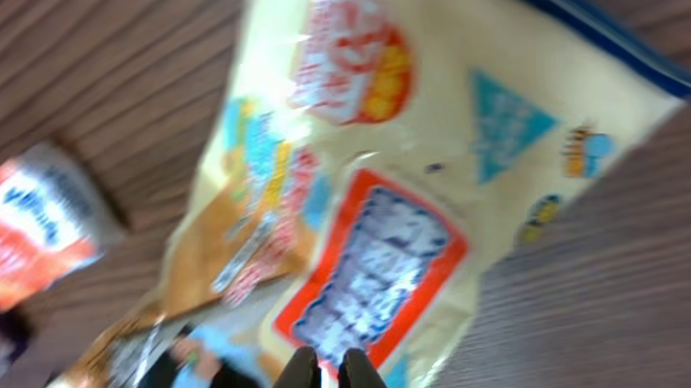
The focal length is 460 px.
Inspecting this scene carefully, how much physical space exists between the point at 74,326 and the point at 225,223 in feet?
0.469

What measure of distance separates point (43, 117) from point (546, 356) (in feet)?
0.797

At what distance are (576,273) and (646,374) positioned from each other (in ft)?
0.211

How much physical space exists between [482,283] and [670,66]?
0.101 m

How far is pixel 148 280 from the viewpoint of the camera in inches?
8.79

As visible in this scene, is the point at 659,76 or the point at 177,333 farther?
the point at 177,333

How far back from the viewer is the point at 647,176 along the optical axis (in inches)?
6.51

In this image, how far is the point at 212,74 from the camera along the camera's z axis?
0.171 m

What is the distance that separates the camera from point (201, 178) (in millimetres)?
184

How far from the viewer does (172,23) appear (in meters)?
0.165

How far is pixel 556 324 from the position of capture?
19.9 centimetres

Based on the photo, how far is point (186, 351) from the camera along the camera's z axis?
17.1 centimetres

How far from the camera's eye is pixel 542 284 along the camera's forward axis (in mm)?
191

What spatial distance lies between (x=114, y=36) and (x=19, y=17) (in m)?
0.040

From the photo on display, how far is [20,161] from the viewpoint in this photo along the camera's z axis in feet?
0.573

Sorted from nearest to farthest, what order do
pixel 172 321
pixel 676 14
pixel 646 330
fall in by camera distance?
1. pixel 676 14
2. pixel 172 321
3. pixel 646 330

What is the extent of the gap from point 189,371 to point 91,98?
0.380ft

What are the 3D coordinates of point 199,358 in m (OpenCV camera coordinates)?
(-0.056, 0.063, 0.173)

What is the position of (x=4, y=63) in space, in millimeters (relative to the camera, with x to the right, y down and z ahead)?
(-139, -53, 181)

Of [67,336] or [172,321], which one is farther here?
[67,336]

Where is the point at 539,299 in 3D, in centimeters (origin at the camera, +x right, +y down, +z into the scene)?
(8.1, 4.4, 19.4)

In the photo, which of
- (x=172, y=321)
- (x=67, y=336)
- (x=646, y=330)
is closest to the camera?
(x=172, y=321)

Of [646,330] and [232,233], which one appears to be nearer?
[232,233]
